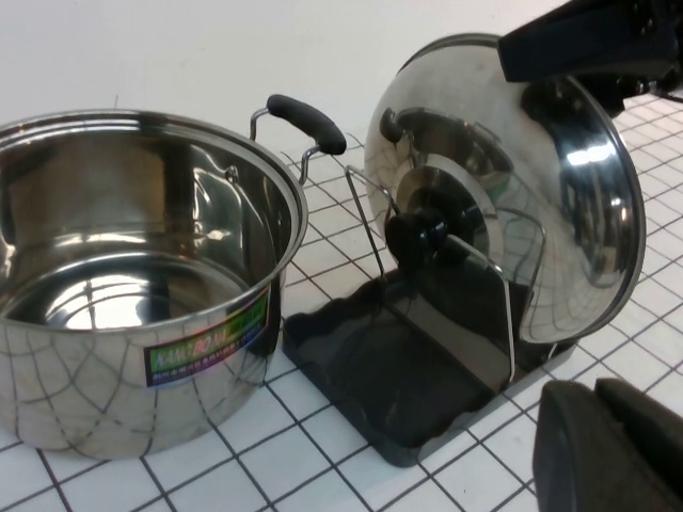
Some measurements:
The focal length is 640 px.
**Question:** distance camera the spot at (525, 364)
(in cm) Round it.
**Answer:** Roughly 50 centimeters.

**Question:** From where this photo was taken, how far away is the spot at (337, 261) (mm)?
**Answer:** Depth: 583 millimeters.

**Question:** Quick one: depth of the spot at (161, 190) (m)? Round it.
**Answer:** The spot at (161, 190) sits about 0.52 meters away.

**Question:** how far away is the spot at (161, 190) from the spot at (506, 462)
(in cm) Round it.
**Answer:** I'd say 33 centimeters.

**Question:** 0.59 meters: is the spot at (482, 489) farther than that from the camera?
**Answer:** Nope.

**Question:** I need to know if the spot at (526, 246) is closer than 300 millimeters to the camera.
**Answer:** Nope.

